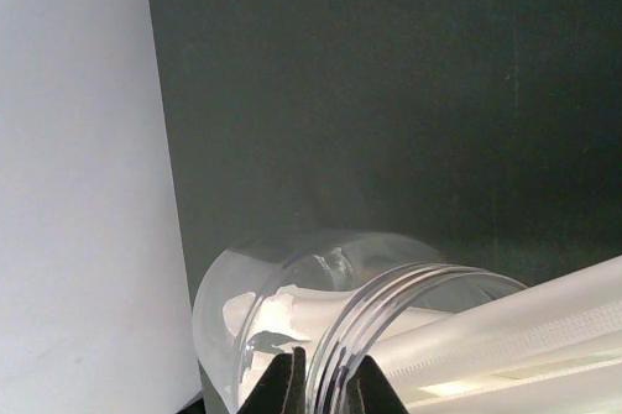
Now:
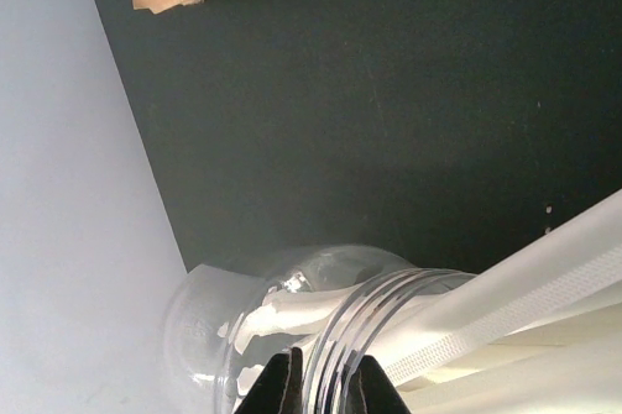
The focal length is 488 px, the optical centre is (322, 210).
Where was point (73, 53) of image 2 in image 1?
out of view
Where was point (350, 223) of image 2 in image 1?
[434, 200]
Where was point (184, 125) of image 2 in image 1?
[231, 73]
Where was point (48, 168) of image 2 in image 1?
[39, 96]
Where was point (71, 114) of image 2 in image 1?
[72, 40]
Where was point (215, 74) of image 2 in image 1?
[296, 24]
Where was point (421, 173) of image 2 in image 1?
[547, 160]
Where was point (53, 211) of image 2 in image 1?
[36, 145]
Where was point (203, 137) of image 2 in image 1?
[254, 90]
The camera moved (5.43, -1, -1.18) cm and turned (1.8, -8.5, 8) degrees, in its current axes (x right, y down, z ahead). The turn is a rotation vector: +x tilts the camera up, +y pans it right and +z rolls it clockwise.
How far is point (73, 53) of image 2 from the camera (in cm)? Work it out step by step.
Match in image 1: out of view, so can't triangulate
Depth ~ 33.8 cm
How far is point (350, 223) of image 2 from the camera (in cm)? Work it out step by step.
Match in image 1: (434, 200)
Lens distortion: small
Without the rotation = (434, 200) rotated by (-1.8, 8.5, -8) degrees = (512, 194)
Parallax in x = 512 - 350 = 162 px
Pixels from centre = 512 - 322 = 190 px
Depth = (focal length * move right - pixels from centre * move ahead) / parallax = (488 * 5.43 - 190 * (-1.18)) / 162 = (2649.84 - (-224.2)) / 162 = 2874.04 / 162 = 17.7 cm
